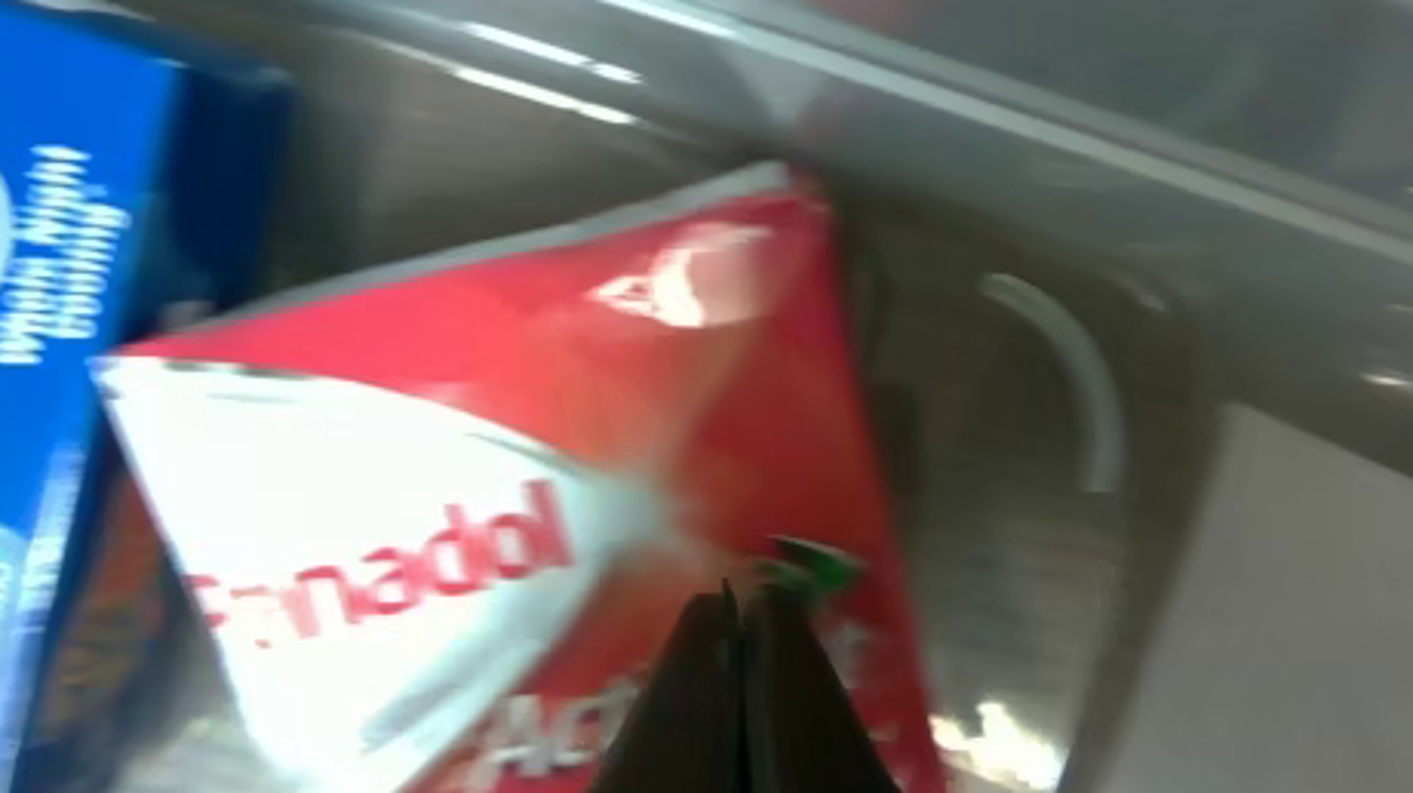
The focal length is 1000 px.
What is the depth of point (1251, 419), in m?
0.129
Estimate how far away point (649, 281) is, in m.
0.099
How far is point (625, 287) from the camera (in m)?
0.099
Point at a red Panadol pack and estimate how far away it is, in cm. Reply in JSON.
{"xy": [517, 434], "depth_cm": 9.9}
